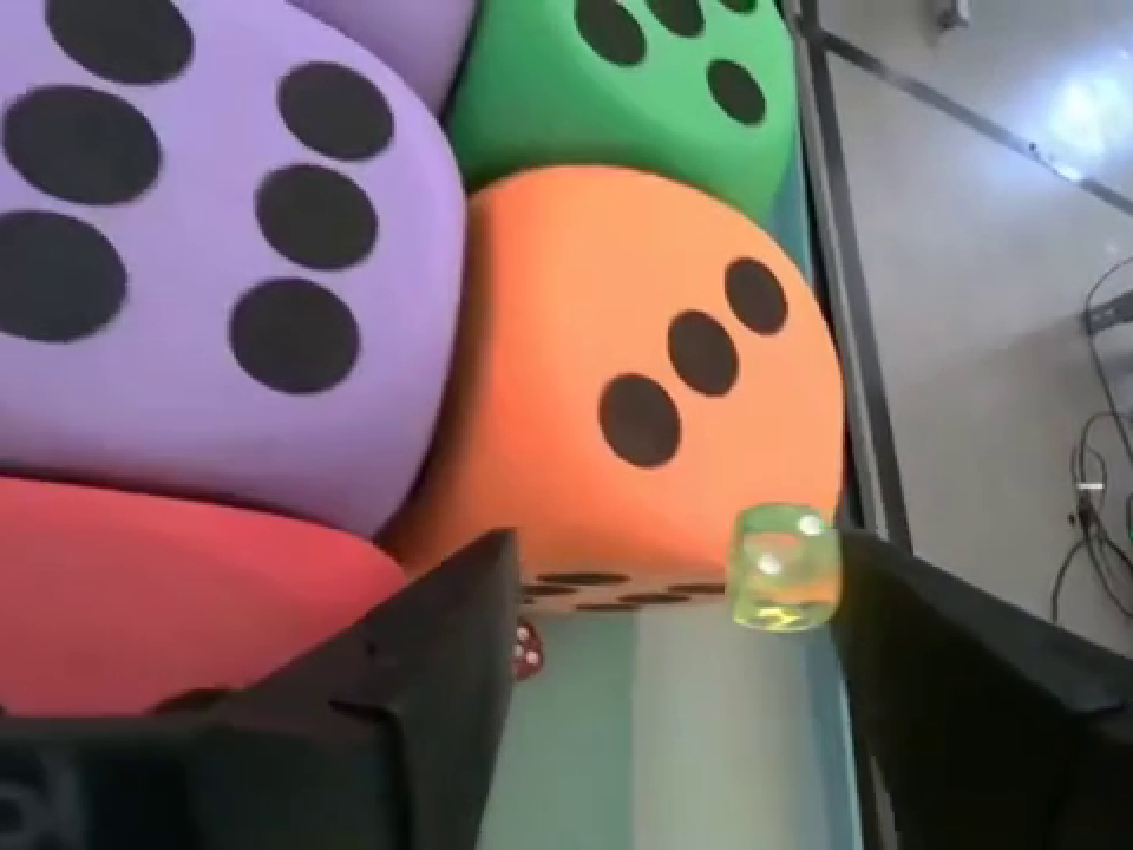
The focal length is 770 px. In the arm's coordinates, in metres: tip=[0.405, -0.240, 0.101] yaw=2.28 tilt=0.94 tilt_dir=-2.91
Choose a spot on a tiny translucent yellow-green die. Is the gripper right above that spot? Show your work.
Tiny translucent yellow-green die: at (787, 574)
Going straight down, the gripper lands at: (673, 561)
Gap right in the image ≈ 0.005 m
Gap up in the image ≈ -0.005 m
Image right, in the arm's axes = (cos(yaw), sin(yaw)) = (cos(2.28), sin(2.28)) = (-0.651, 0.759)
Image up, in the arm's axes = (-sin(yaw), cos(yaw)) = (-0.759, -0.651)
Move = gap right * image right + gap up * image up = 0.005 * (-0.651, 0.759) + (-0.005) * (-0.759, -0.651) = (0.001, 0.007) m
Goal = tip + move = (0.405, -0.240) + (0.001, 0.007) = (0.406, -0.233) m
Length of the move = sqrt(0.001^2 + 0.007^2) = 0.007 m
Lined up (within 0.02 m)? 0.007 < 0.02, so yes
